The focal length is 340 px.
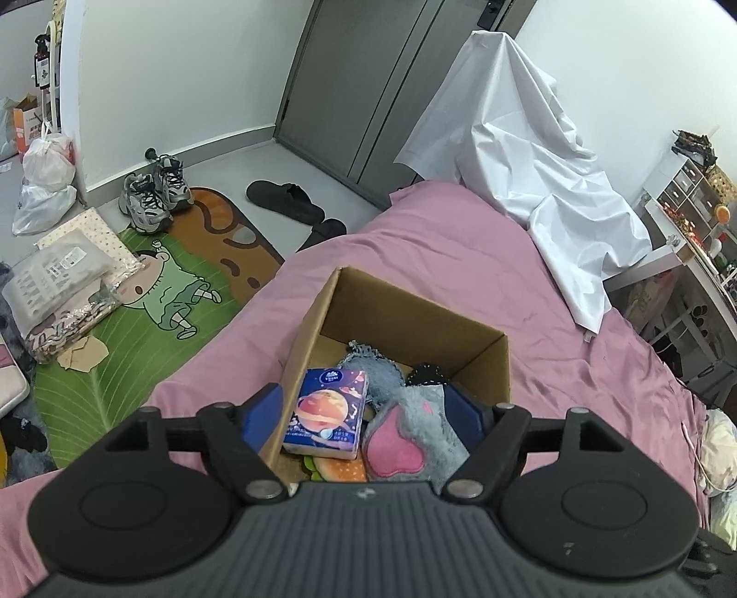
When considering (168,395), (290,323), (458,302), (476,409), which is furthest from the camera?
(458,302)

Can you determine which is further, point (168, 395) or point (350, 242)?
point (350, 242)

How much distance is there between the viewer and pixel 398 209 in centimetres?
50.9

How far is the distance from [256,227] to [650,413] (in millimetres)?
1114

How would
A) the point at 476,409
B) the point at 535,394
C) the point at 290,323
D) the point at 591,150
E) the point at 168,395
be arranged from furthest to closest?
the point at 591,150
the point at 535,394
the point at 290,323
the point at 168,395
the point at 476,409

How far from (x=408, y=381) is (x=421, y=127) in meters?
0.65

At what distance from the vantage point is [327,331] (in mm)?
309

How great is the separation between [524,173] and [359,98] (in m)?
0.77

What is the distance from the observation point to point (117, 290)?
697 mm

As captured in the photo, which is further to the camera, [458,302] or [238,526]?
[458,302]

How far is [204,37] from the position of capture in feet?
2.45

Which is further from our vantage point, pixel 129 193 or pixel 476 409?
pixel 129 193

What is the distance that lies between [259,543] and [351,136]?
1383mm

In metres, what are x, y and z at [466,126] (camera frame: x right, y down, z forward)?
(0.212, -0.375, 0.622)

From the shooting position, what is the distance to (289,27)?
0.97 m

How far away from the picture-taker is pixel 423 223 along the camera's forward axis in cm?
49.0

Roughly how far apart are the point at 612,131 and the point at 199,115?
53.91 inches

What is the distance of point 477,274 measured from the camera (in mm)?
462

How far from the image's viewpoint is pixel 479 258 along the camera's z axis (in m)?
0.49

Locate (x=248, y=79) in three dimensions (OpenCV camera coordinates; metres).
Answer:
(-0.444, -0.864, 1.040)

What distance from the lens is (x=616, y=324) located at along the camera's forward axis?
529mm

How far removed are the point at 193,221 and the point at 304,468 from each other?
93.9 cm

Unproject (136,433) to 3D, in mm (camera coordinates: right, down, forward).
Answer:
(-63, 35, 75)
